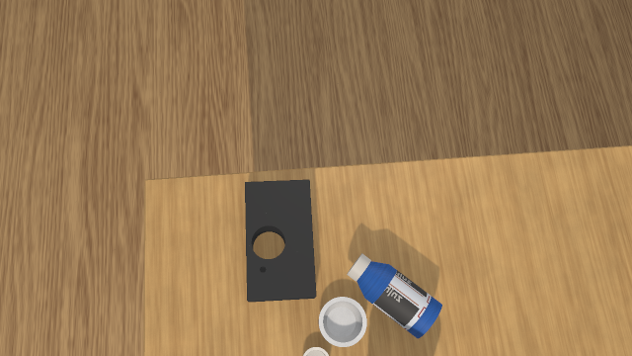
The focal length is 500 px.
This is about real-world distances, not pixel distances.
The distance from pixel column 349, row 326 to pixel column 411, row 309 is 8 cm.
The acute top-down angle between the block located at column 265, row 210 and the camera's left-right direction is 87 deg.
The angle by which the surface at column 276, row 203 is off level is 0 deg.
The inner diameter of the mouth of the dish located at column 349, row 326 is 4 cm.
